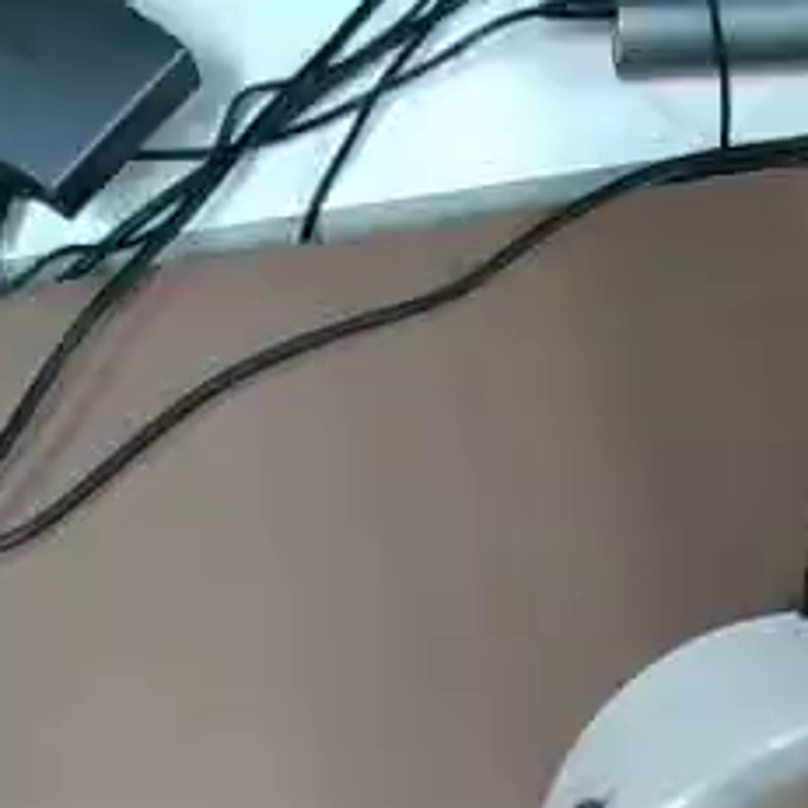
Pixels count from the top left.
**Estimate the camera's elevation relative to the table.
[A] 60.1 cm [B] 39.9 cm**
B

